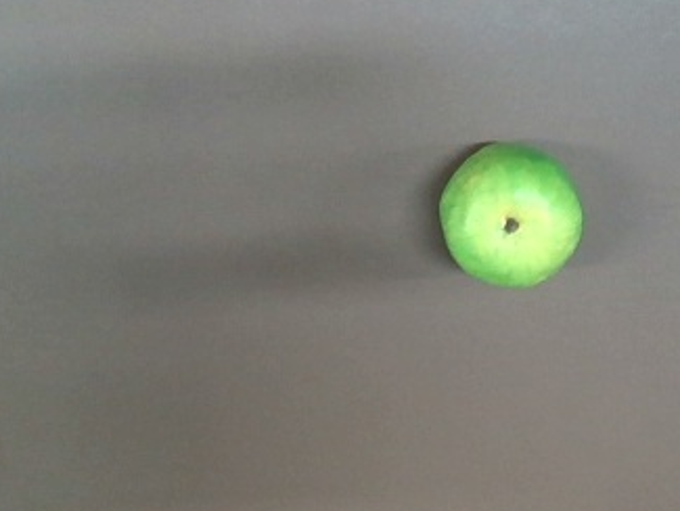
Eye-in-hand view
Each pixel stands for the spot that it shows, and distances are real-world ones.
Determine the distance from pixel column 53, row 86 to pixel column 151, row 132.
6.0 cm or so.
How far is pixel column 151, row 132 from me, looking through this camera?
Estimated at 49.4 cm.
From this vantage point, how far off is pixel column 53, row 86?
Estimated at 49.2 cm.
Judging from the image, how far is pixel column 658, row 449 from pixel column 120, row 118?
Just about 40.0 cm.
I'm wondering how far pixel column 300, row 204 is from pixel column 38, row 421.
I'd say 23.5 cm.
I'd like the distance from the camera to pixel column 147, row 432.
Close to 55.8 cm.
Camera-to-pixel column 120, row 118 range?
49.3 cm or so.
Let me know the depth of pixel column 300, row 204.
Maybe 49.6 cm.
